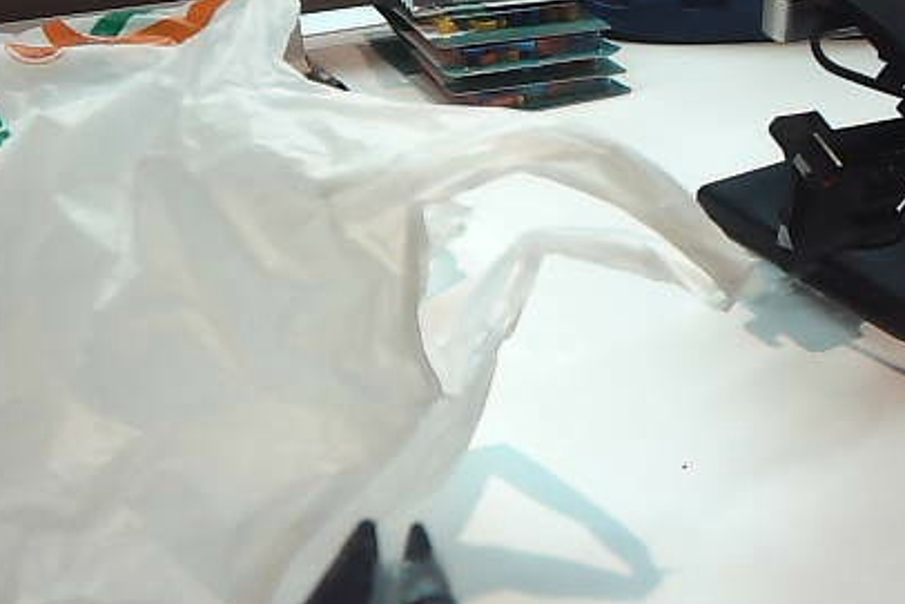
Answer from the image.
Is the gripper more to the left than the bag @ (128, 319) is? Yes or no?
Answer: no
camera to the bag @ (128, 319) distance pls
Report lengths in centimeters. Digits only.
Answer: 25.6
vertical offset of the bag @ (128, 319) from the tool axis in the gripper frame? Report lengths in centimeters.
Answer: 8.1 down
